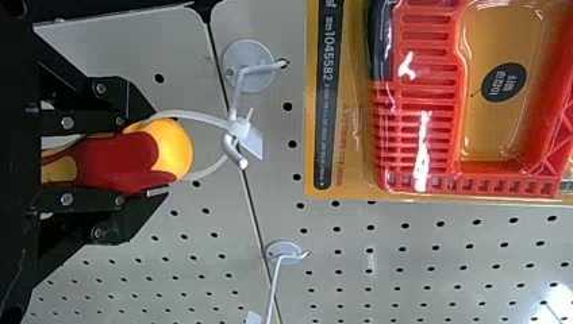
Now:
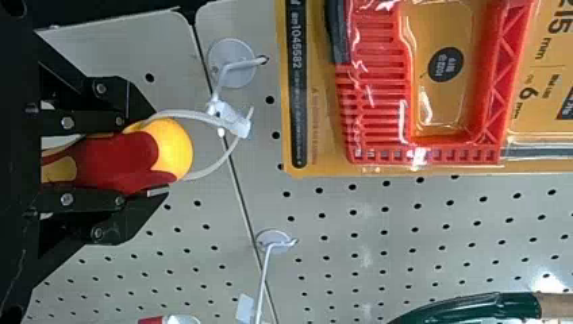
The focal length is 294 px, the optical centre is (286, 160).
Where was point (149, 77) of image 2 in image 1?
[158, 78]
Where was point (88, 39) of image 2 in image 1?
[95, 36]
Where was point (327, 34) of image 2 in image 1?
[368, 45]
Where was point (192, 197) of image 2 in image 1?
[200, 205]
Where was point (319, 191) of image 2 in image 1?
[335, 204]
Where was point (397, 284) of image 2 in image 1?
[412, 301]
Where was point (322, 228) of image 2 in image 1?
[336, 242]
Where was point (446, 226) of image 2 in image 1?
[470, 245]
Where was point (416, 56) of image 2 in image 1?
[470, 71]
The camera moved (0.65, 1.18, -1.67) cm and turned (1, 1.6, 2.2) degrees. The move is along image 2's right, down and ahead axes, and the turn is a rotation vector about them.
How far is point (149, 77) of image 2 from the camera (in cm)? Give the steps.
Same point in image 1: (158, 78)
Lens distortion: small
Corrected for the turn = (158, 78) rotated by (-1, -1.6, -2.2) degrees = (146, 88)
Shift in y = 88 - 77 = 11 px
Pixels from centre = 88 - 160 = -72 px
Depth = (focal length * move down - pixels from centre * move ahead) / shift = (294 * 1.18 - (-72) * (-1.67)) / 11 = (346.92 - 120.24) / 11 = 226.68 / 11 = 20.6 cm
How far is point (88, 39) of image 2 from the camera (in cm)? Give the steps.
Same point in image 1: (95, 36)
Lens distortion: small
Corrected for the turn = (95, 36) rotated by (-1, -1.6, -2.2) degrees = (80, 47)
Shift in x = 80 - 88 = -8 px, too small to triangulate
Depth by eye ≈ 19.7 cm
